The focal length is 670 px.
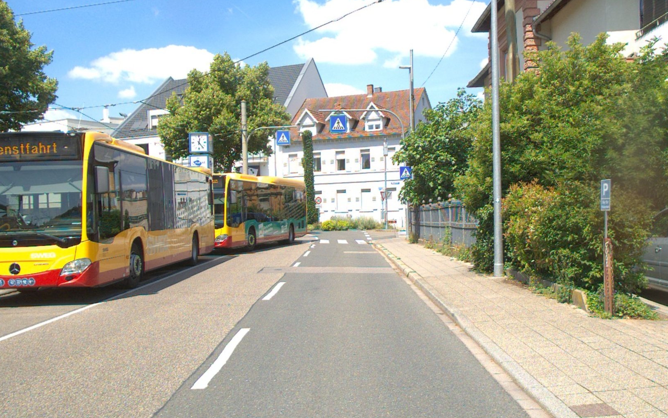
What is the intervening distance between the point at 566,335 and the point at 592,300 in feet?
5.53

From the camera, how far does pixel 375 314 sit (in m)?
10.1

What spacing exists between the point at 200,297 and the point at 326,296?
93.0 inches

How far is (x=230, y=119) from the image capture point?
42.2m

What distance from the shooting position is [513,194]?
40.8 feet

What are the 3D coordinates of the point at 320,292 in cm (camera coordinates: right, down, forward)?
(-26, 156, 1308)

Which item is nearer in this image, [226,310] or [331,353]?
[331,353]

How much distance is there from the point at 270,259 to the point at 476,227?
8.19 metres

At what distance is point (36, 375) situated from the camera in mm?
6603

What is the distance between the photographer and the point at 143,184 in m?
17.9

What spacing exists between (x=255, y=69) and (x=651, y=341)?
4073 centimetres

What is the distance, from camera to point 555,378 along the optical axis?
5997 millimetres

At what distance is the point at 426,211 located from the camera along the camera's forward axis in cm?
2595

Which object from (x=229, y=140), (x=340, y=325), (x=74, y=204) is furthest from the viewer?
(x=229, y=140)

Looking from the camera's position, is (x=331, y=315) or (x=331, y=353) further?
(x=331, y=315)

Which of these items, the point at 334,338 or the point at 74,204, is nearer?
the point at 334,338

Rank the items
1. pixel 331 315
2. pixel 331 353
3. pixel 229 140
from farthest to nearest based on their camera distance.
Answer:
pixel 229 140
pixel 331 315
pixel 331 353

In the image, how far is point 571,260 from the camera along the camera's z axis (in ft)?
33.7

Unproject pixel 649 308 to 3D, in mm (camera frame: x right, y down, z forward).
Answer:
(4418, 1322, 9194)

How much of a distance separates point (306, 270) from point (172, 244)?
11.8 feet

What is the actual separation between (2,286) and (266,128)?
3228 cm

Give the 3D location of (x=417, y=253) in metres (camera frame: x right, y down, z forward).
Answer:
(2.77, 1.43, 22.01)

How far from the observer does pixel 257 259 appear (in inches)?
893
